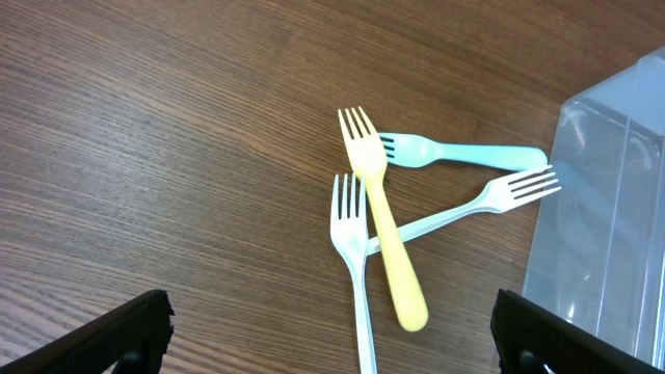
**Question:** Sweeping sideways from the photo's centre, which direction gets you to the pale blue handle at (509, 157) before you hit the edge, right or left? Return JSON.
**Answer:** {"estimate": "right"}

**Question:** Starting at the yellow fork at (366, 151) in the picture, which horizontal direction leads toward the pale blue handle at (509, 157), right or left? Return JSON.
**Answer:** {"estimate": "right"}

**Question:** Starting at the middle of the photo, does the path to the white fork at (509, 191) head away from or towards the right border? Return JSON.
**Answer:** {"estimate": "towards"}

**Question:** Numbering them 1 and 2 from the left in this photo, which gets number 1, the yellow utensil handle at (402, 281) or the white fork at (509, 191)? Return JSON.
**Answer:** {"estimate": "the yellow utensil handle"}

